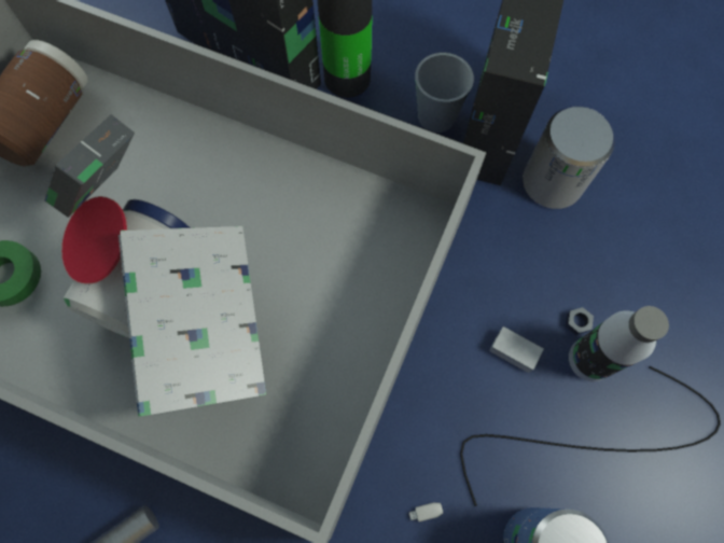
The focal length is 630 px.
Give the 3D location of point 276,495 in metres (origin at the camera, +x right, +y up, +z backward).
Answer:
(-0.086, -0.226, -0.643)

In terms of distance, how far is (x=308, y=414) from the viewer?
67.0 centimetres

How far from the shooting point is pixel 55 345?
2.280 ft

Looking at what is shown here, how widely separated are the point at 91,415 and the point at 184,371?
0.152m

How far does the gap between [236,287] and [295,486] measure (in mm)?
211

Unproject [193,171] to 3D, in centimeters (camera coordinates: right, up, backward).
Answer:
(-20.2, 12.0, -76.7)

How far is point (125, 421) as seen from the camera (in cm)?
66.7

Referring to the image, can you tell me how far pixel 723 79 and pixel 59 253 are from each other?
85.3 cm

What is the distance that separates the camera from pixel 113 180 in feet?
2.502

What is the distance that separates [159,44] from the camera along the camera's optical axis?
701 mm

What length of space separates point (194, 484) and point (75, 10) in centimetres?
52.9

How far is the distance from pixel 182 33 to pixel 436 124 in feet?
1.168

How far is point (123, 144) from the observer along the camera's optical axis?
61.8cm

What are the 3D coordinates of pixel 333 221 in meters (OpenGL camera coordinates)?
(-0.033, 0.059, -0.745)

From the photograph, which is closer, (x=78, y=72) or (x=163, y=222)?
(x=163, y=222)

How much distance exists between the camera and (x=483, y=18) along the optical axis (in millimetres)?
849

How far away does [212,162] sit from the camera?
0.771m

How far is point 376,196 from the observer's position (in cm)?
75.6

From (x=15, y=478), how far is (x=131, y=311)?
0.233 metres
